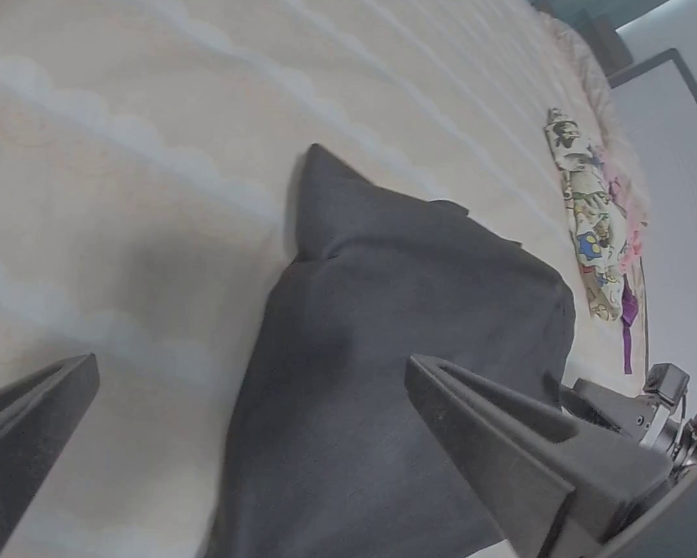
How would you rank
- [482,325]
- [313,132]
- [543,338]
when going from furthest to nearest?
[543,338], [482,325], [313,132]

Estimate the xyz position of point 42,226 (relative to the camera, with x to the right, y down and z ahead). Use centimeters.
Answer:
(-10.4, -1.3, 8.3)

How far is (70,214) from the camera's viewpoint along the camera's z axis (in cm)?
9.1

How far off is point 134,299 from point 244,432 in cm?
6.5

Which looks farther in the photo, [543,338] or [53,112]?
[543,338]

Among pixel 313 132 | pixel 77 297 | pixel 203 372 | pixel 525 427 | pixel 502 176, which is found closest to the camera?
pixel 525 427

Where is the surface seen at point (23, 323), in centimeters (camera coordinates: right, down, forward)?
(-10.4, 2.2, 7.9)

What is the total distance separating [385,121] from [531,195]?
0.836ft

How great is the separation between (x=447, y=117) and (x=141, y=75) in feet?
0.826

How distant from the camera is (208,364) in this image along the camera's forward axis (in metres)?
0.124

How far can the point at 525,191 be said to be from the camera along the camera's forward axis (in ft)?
1.219

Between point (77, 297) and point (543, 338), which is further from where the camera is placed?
point (543, 338)

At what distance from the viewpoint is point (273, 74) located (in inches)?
6.20

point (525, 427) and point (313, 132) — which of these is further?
point (313, 132)

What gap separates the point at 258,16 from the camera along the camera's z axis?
0.508ft

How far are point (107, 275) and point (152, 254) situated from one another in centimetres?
1.9

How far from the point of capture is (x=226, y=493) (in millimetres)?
118

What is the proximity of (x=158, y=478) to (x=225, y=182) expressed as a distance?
12.4 cm

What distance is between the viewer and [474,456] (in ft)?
0.249

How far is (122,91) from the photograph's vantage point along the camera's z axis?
0.103m

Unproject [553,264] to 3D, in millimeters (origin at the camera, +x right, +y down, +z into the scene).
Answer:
(248, -7, 398)

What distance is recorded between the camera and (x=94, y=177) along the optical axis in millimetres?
96

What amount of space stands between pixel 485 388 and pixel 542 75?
2.602 ft
